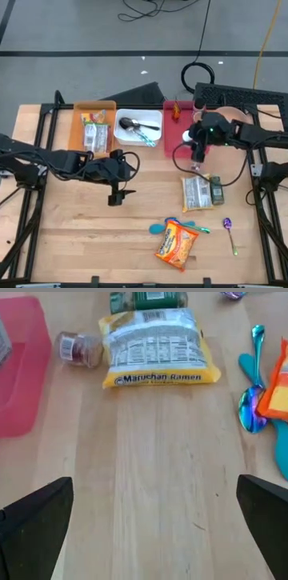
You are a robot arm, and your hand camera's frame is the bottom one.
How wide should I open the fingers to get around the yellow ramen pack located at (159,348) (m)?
Around 0.129 meters across.
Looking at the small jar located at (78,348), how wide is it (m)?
Somewhere near 0.039 meters.
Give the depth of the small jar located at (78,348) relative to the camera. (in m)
That's 0.335 meters.
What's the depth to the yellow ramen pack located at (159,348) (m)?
Maybe 0.310 meters.
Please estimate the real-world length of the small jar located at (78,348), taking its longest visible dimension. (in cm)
around 5.7 centimeters
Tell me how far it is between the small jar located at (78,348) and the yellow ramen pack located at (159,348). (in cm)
Approximately 10.6 centimeters.
